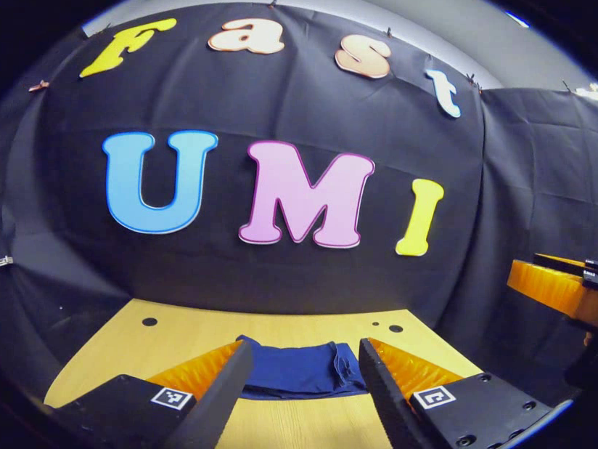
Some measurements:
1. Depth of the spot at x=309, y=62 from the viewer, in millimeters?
397
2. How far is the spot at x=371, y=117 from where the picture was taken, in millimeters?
460
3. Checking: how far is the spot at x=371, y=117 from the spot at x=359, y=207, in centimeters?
24.3
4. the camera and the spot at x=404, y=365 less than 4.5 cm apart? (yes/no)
No
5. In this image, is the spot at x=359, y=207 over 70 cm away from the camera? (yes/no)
No
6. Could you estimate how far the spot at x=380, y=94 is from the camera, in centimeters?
45.0
